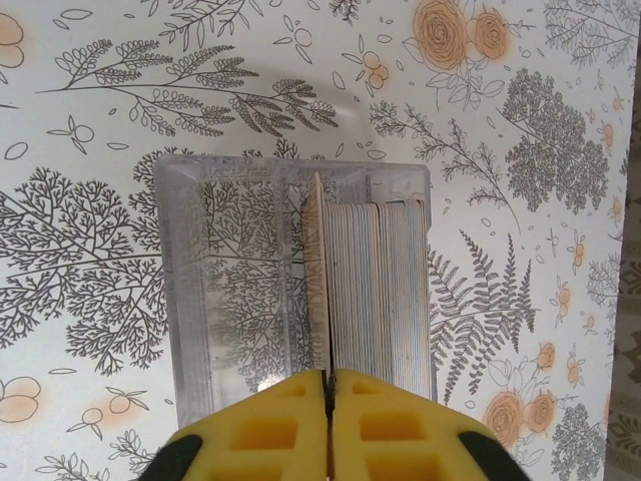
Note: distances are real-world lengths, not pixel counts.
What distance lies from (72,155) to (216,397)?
106 mm

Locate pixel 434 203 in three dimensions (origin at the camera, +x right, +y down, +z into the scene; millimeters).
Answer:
(60, -20, 213)

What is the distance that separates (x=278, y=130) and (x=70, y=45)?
0.258ft

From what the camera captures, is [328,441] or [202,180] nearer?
[328,441]

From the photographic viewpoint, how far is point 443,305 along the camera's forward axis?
220 millimetres

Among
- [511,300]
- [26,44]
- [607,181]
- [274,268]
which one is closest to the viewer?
[26,44]

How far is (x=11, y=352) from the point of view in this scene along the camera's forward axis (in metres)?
0.13

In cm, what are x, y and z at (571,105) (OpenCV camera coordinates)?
(17.5, -9.5, 27.4)

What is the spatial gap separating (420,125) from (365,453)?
0.593 feet

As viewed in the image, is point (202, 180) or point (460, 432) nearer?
point (460, 432)

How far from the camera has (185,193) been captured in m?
0.15

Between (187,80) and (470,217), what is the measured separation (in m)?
0.17

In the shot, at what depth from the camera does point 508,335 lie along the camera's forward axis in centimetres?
24.9

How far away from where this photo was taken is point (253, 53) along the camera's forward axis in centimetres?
16.2

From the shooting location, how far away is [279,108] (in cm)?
16.8

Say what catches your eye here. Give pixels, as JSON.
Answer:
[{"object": "clear tray", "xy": [230, 291]}]

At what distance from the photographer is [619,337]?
0.34 m

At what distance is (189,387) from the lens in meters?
0.15
